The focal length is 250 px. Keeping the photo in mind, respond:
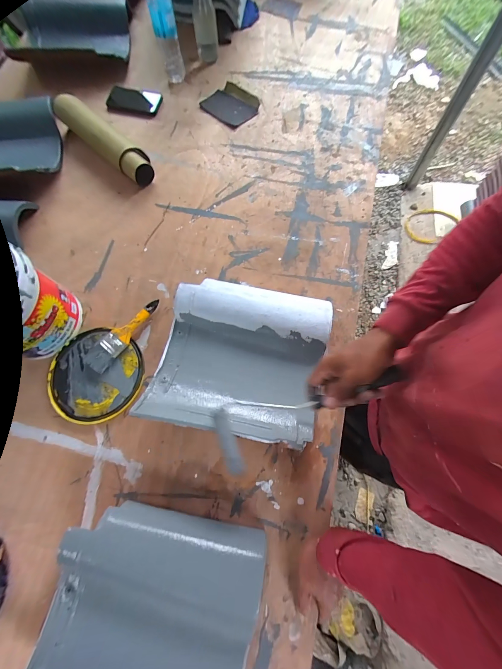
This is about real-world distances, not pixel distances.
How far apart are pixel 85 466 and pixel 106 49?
1.14 meters

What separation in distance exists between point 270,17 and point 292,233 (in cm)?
91.8

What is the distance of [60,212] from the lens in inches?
26.12

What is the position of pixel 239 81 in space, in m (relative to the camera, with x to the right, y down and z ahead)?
(-0.037, -0.799, 0.794)

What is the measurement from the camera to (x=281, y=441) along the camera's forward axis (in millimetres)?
429

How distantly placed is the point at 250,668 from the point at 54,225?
97.8 centimetres

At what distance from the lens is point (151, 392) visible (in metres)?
0.47

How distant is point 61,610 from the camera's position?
40.1 cm

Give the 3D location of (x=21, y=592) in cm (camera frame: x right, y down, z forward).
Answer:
(-39.3, 44.2, 43.1)

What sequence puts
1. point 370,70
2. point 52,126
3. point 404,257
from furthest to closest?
point 404,257 > point 370,70 > point 52,126

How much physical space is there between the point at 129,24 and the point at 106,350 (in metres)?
1.10

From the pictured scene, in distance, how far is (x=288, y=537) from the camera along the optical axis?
0.44m

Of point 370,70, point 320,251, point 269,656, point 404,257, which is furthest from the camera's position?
point 404,257

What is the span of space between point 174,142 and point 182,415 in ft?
2.50

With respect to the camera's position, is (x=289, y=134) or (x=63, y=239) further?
(x=289, y=134)

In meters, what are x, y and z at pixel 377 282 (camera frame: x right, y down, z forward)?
(0.717, -0.292, 1.427)

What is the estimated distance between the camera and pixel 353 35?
86.8 centimetres

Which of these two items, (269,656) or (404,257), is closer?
(269,656)

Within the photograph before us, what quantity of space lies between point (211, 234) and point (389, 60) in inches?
34.48

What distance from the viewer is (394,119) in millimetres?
1816

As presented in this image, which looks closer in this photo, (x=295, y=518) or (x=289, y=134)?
(x=295, y=518)

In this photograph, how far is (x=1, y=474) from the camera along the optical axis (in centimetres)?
48.1

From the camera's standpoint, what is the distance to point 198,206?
670mm
